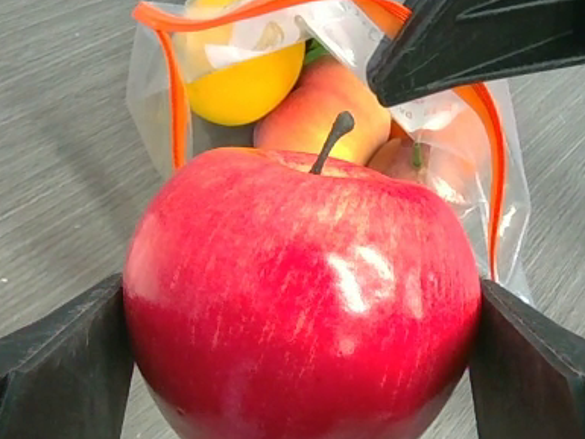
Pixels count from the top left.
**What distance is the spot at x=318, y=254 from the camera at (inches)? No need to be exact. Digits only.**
4

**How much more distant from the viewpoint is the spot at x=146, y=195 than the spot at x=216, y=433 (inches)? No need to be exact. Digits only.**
9

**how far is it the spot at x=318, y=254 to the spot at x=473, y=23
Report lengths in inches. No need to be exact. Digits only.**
5

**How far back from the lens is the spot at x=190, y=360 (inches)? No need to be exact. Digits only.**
4

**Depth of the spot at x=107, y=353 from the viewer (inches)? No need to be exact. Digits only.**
5

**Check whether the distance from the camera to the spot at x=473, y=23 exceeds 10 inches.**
no

